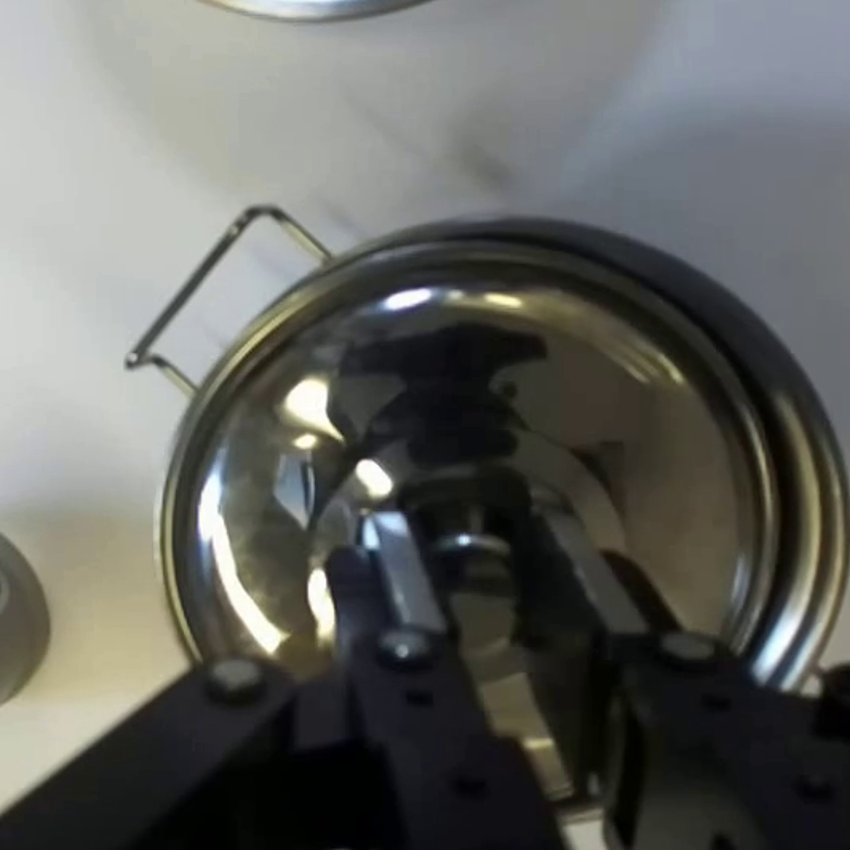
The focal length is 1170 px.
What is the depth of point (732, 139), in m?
0.190
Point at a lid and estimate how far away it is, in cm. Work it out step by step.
Location: (505, 350)
Edge pixels: (178, 441), (838, 457)
Size in the image = √((838 - 178)² + (457 - 441)²) = 660 px
Actual size ≈ 10.0 cm
Distance from the camera = focal length × actual size / size in the image = 1170 × 10.0 / 660 = 17.7 cm
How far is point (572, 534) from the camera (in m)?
0.163
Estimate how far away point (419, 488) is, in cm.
17.5
